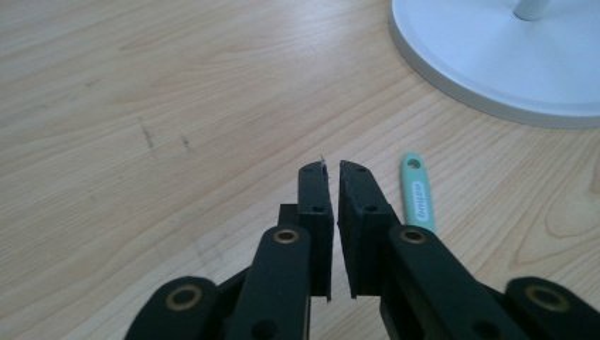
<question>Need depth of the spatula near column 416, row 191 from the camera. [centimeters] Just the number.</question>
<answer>17.3</answer>
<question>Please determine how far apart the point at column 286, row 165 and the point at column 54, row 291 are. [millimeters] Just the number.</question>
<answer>140</answer>
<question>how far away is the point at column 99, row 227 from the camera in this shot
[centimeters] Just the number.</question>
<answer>17.5</answer>
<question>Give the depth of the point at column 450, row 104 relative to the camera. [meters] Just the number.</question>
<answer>0.213</answer>
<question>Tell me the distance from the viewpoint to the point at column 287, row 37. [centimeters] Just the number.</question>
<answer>25.2</answer>
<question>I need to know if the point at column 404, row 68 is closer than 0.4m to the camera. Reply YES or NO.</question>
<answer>YES</answer>
